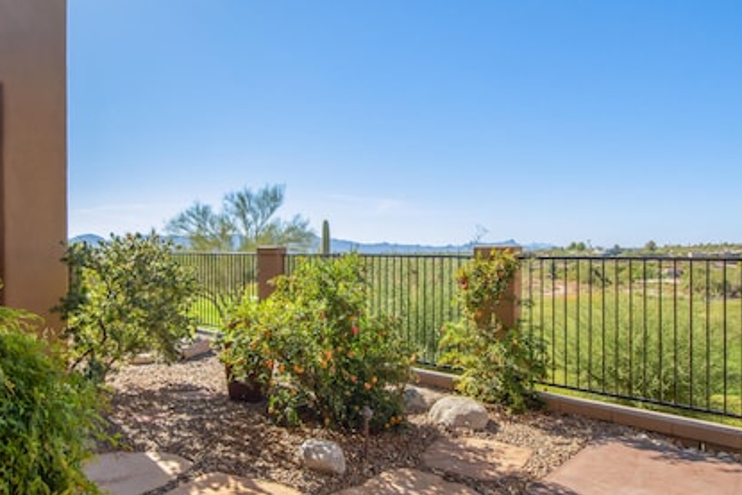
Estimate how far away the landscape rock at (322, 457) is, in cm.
311.1
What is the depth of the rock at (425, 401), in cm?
452.3
